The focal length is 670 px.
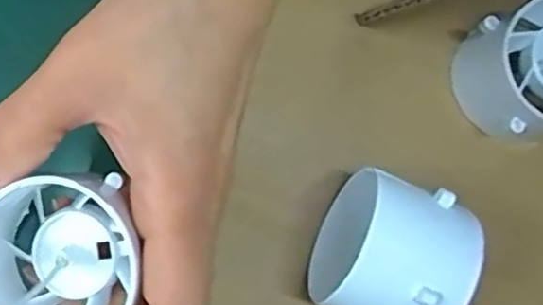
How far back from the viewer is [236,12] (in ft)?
0.626

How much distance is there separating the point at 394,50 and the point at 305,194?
6.6cm

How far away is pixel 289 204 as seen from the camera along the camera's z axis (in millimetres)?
268

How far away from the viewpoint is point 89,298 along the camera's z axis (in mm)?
201

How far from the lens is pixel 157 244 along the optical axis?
0.566 feet

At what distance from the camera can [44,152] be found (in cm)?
17.5

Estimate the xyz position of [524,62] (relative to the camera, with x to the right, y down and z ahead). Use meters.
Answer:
(0.084, -0.032, 0.252)

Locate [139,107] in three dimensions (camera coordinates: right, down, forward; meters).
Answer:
(-0.036, -0.012, 0.176)

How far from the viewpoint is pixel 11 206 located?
7.76 inches

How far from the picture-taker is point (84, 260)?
0.200 m

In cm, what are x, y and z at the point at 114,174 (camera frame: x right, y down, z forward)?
(-4.6, 0.7, 19.2)

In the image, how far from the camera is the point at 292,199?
26.8 centimetres

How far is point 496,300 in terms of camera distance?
0.279 meters
